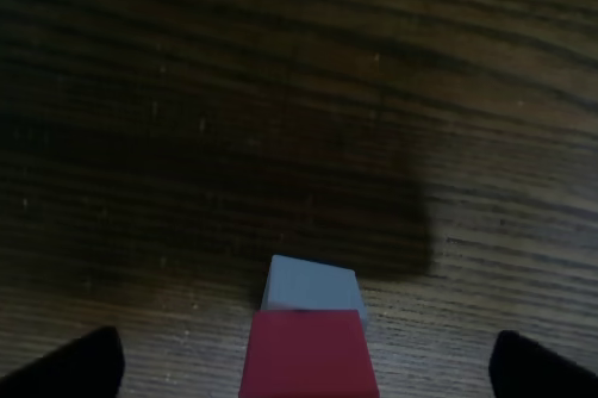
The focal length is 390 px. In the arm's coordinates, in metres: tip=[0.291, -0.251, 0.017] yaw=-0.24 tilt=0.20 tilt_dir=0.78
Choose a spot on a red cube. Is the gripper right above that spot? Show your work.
Red cube: at (310, 367)
Going straight down, the gripper lands at: (298, 298)
Gap right in the image ≈ 0.001 m
Gap up in the image ≈ 0.010 m, after correcting for the viewing angle (in raw pixels, the point is below the landing spot)
Image right, in the arm's axes = (cos(yaw), sin(yaw)) = (cos(-0.24), sin(-0.24)) = (0.971, -0.238)
Image up, in the arm's axes = (-sin(yaw), cos(yaw)) = (0.238, 0.971)
Move = gap right × image right + gap up × image up = 0.001 × (0.971, -0.238) + 0.010 × (0.238, 0.971) = (0.003, 0.009) m
Goal = tip + move = (0.291, -0.251) + (0.003, 0.009) = (0.294, -0.242) m
Distance to move = √(0.003² + 0.009²) = 0.009 m
Lined up (within 0.02 m)? 0.009 < 0.02, so yes
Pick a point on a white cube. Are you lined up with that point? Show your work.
White cube: at (310, 285)
Going straight down, the gripper lands at: (298, 298)
Gap right in the image ≈ 0.002 m
Gap up in the image ≈ 0.012 m
Image right, in the arm's axes = (cos(yaw), sin(yaw)) = (cos(-0.24), sin(-0.24)) = (0.971, -0.238)
Image up, in the arm's axes = (-sin(yaw), cos(yaw)) = (0.238, 0.971)
Move = gap right × image right + gap up × image up = 0.002 × (0.971, -0.238) + 0.012 × (0.238, 0.971) = (0.005, 0.011) m
Goal = tip + move = (0.291, -0.251) + (0.005, 0.011) = (0.296, -0.240) m
Distance to move = √(0.005² + 0.011²) = 0.012 m
Lined up (within 0.02 m)? 0.012 < 0.02, so yes
